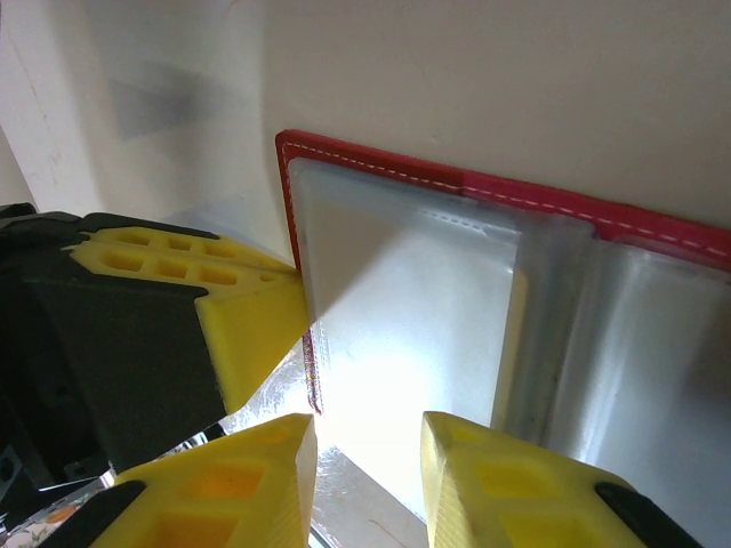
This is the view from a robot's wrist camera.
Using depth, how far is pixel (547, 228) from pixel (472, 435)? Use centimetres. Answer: 3.8
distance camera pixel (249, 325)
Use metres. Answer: 0.115
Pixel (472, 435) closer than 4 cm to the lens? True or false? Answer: False
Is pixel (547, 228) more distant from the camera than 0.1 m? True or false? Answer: False
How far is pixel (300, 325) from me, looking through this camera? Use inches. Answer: 5.3
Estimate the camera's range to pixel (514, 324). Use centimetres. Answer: 7.8
